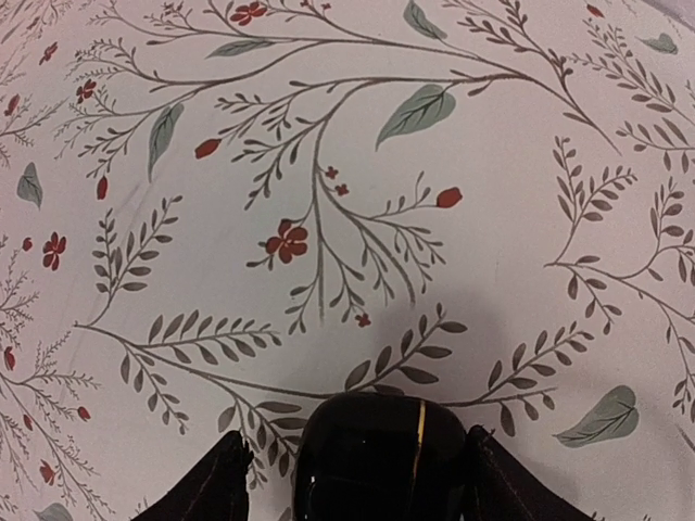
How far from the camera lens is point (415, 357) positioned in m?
0.102

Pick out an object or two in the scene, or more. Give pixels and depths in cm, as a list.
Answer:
- glossy black rounded charging case (375, 461): 7.7 cm

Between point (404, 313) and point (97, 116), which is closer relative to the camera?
point (404, 313)

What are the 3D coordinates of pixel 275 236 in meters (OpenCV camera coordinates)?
(-0.023, -0.007, 0.113)

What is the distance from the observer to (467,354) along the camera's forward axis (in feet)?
0.328

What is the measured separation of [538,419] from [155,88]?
0.613ft

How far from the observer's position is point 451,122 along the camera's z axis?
11.3cm

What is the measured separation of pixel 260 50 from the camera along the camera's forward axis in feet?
0.417

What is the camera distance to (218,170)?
0.119 metres

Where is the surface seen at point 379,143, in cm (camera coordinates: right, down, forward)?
(1.0, -3.6, 11.4)

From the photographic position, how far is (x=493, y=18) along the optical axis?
119 mm

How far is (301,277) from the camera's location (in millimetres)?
109

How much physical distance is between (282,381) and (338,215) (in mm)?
52

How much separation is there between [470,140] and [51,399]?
7.49 inches

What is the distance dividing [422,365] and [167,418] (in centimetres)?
8.5

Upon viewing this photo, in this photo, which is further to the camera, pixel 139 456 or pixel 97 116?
pixel 97 116

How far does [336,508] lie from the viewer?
0.075 metres
